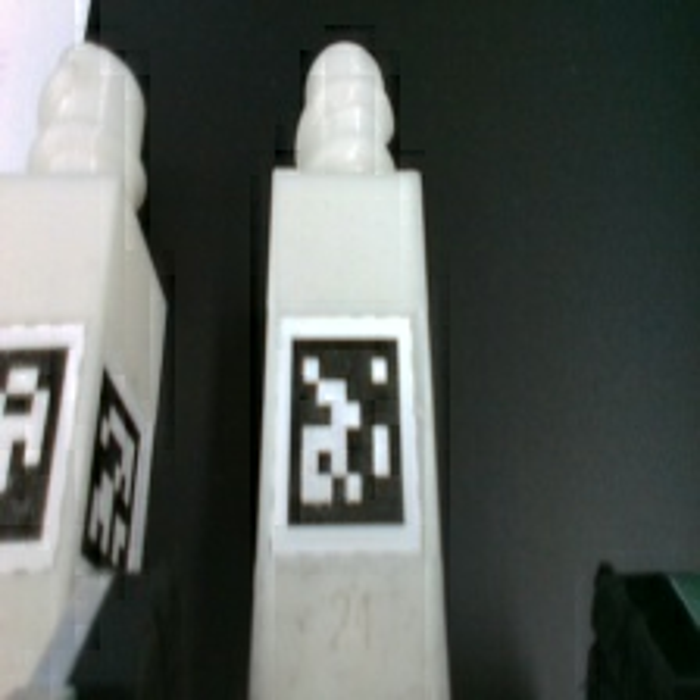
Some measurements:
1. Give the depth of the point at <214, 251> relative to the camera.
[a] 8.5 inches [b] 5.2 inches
b
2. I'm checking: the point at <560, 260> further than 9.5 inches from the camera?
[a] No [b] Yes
a
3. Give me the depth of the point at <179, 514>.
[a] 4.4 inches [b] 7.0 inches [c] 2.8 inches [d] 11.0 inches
a
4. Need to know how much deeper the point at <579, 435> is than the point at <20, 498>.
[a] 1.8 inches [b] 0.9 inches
a
